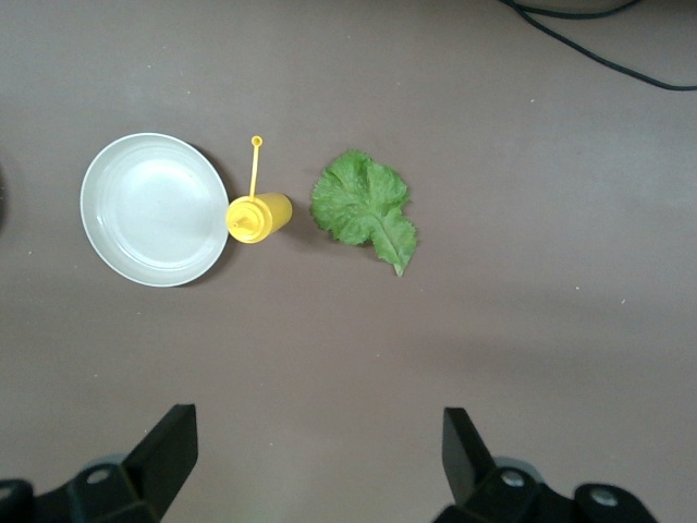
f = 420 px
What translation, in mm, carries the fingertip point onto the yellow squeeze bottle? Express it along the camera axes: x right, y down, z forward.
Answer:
-82, -104, 245
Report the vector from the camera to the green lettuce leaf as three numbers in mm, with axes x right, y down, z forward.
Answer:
11, -86, 539
